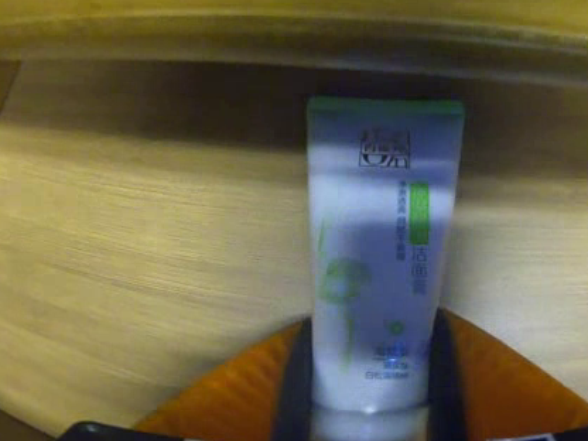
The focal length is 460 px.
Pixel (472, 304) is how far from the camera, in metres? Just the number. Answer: 0.166
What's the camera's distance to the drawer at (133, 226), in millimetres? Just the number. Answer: 201
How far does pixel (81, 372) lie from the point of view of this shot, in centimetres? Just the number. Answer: 19.6
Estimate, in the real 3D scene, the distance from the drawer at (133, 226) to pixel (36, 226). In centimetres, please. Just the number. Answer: 6.3
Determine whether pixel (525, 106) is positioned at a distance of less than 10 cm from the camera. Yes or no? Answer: no
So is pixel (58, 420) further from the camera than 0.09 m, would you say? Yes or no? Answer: yes
